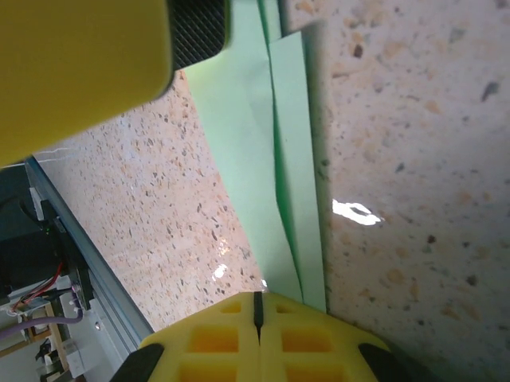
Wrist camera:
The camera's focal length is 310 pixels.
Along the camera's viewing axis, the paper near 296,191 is 3 inches out.
